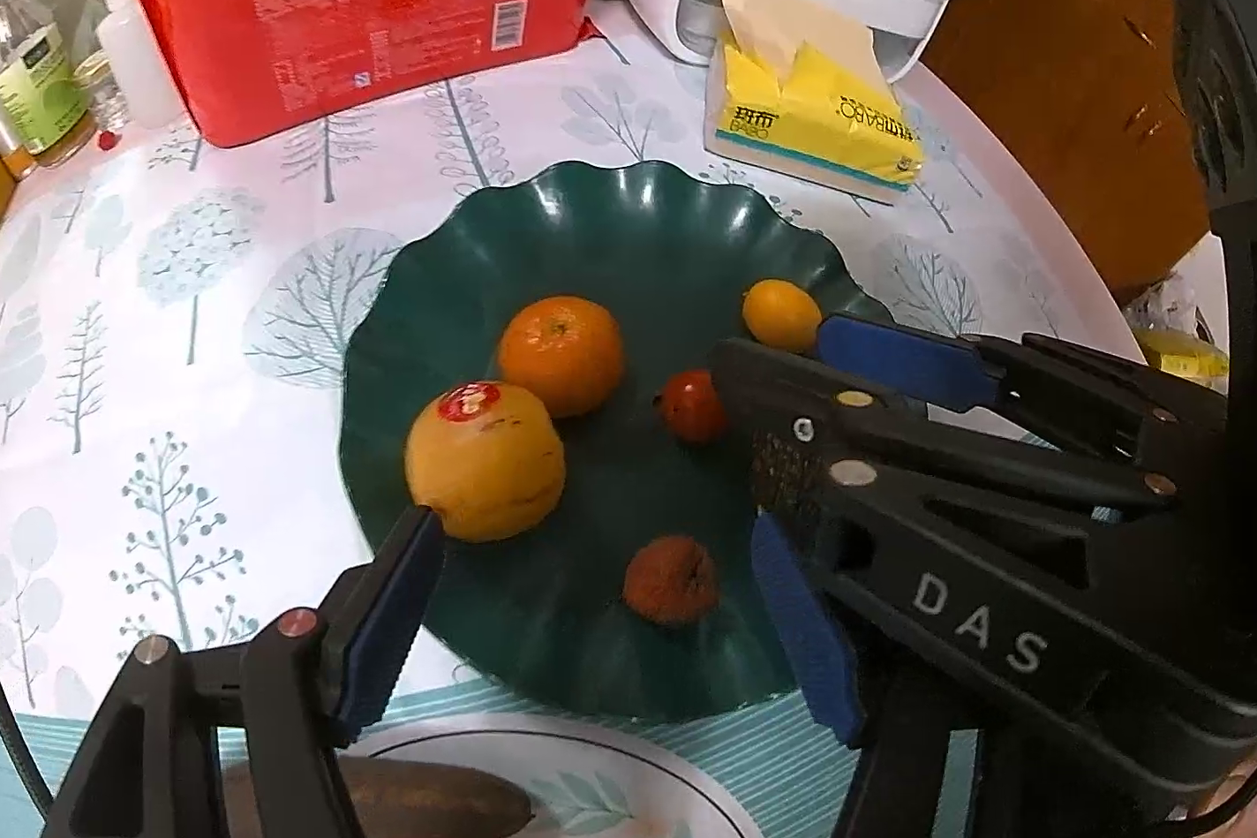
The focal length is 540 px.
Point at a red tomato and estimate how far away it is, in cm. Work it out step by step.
Pixel: (693, 406)
Endpoints: (677, 373), (703, 444)
Apparent span = sqrt((703 - 677)**2 + (444 - 373)**2) = 76 px
Real span ~ 2.8 cm
Depth = focal length * real span / apparent span = 540 * 2.8 / 76 = 19.9 cm
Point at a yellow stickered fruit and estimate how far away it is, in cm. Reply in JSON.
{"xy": [485, 461], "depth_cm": 15.3}
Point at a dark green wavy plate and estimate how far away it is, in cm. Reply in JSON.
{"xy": [666, 238], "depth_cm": 25.6}
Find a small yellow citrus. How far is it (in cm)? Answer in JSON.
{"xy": [781, 311], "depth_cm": 22.0}
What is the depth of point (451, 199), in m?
0.268
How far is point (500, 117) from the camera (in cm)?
30.5
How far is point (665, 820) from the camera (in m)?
0.149
